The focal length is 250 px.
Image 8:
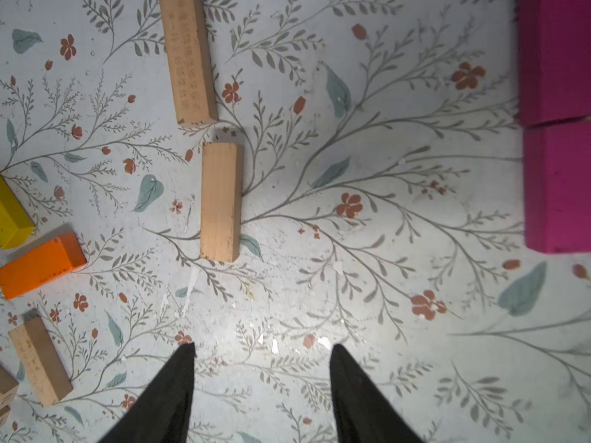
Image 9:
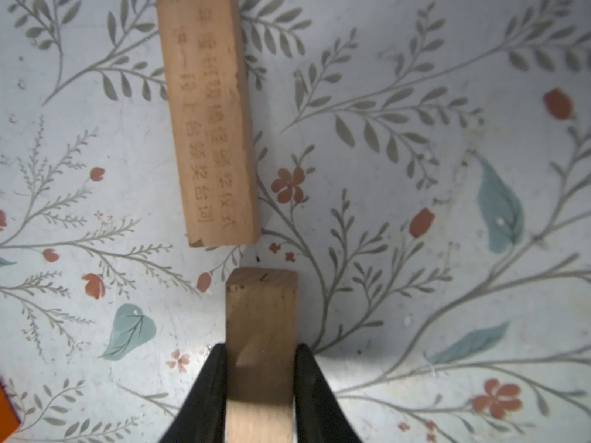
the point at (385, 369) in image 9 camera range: 4.1 in
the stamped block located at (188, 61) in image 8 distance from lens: 6.0 in
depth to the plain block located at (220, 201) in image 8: 6.4 in
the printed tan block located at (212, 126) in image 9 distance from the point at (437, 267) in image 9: 3.6 in
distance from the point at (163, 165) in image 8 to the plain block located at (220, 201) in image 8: 2.3 in
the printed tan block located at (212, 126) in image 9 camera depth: 3.0 in
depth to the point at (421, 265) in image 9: 3.8 in
